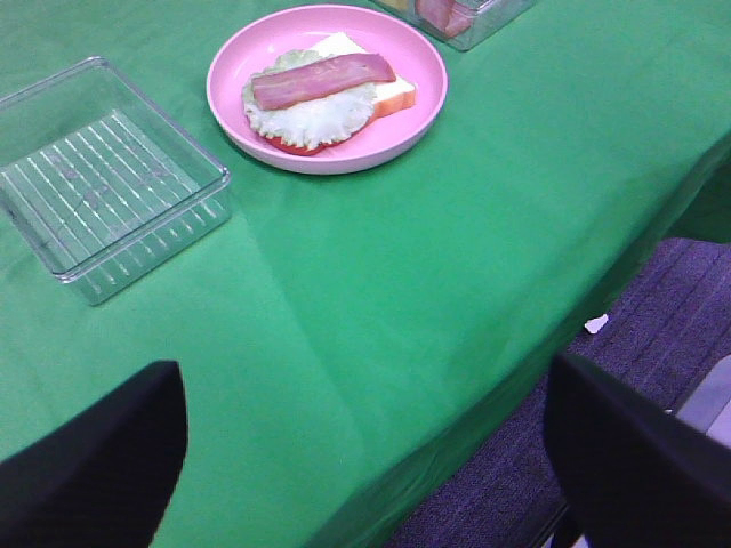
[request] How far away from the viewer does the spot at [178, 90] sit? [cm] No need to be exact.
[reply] That's 53 cm.
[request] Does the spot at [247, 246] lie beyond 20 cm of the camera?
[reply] Yes
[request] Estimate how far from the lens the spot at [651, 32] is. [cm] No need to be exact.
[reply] About 59 cm from the camera.
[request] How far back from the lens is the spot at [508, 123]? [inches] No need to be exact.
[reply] Somewhere near 20 in.
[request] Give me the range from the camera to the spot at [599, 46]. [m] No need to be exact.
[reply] Maybe 0.58 m.
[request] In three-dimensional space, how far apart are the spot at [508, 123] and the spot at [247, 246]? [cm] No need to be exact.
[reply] The distance is about 26 cm.
